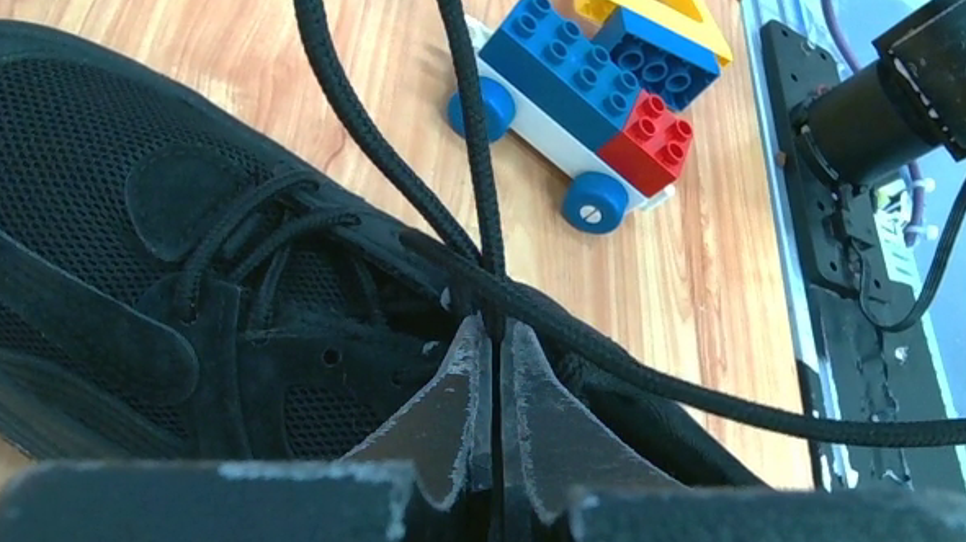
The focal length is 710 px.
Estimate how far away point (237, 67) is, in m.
0.26
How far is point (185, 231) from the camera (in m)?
0.15
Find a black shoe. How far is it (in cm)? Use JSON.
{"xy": [167, 304], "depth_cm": 14.5}
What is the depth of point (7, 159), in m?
0.15
